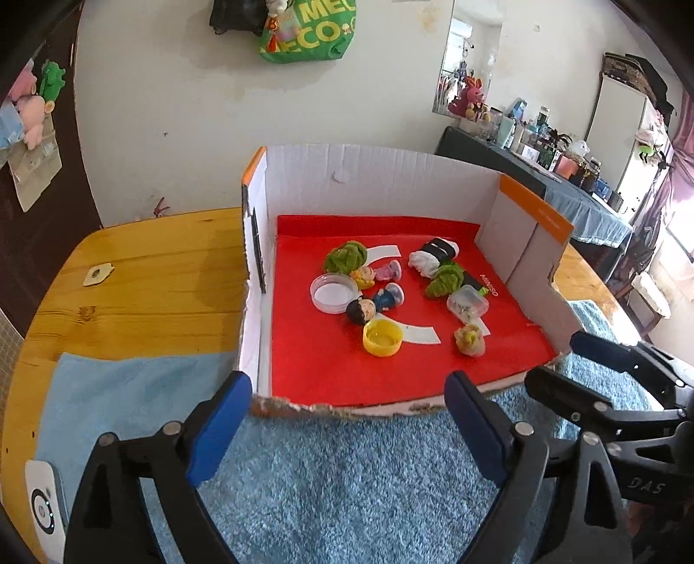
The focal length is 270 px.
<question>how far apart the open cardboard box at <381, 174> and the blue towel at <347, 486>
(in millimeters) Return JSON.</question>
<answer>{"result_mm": 277}</answer>
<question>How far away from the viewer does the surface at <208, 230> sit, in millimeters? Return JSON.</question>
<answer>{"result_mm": 303}</answer>
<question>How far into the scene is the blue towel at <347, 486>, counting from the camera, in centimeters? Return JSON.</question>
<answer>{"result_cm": 13}</answer>
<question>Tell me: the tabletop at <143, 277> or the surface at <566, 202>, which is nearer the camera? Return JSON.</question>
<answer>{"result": "tabletop at <143, 277>"}</answer>
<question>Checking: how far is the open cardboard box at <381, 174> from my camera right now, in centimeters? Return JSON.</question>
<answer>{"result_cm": 26}</answer>
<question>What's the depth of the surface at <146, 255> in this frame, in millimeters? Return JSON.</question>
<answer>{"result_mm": 260}</answer>
